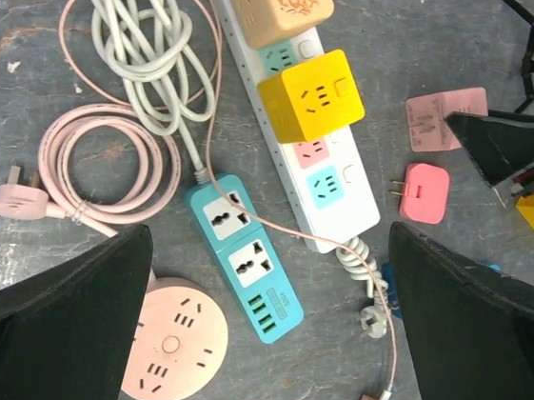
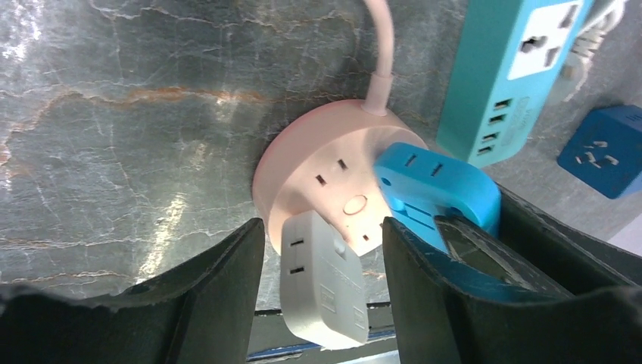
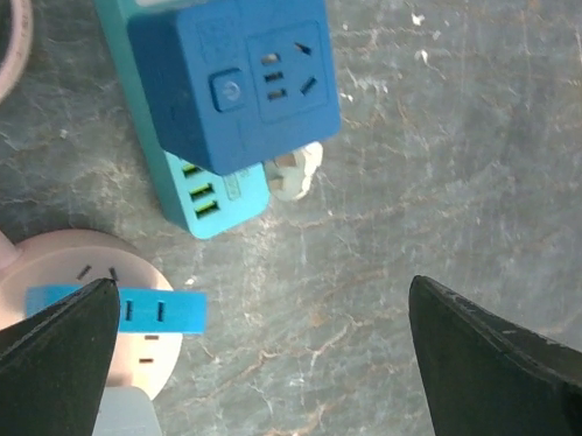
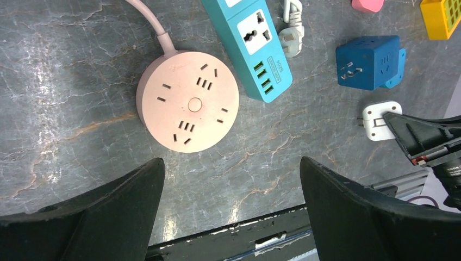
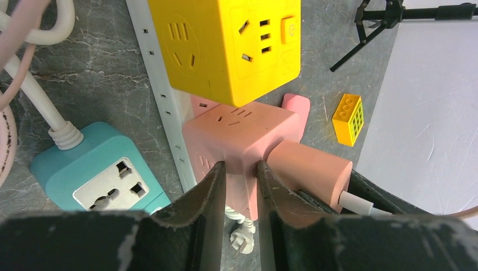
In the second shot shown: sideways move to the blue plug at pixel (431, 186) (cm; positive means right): 4
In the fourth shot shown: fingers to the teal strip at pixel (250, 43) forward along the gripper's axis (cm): 14
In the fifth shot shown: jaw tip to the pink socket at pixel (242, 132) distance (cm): 2
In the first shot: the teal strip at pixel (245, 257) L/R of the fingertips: left
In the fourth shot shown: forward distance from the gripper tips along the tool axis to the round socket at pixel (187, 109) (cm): 8
